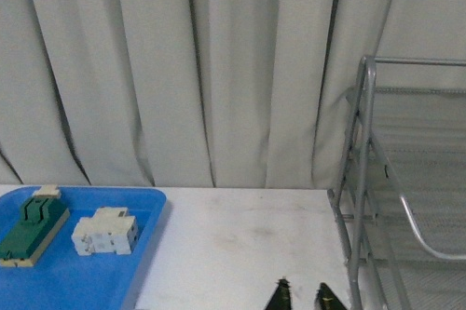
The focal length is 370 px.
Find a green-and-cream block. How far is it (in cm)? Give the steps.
Position in the image: (31, 227)
Edges: (5, 266), (60, 191)
Size in the image = sqrt((60 - 5)^2 + (266 - 191)^2) = 93 px
True size: about 12.8 cm
Distance = focal length * true size / size in the image = 370 * 12.8 / 93 = 50.9 cm
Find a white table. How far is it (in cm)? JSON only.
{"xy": [237, 254], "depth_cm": 52.4}
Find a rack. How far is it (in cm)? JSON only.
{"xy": [366, 160], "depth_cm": 41.7}
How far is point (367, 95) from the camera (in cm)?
40.4
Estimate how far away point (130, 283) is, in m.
0.439
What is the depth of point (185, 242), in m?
0.543
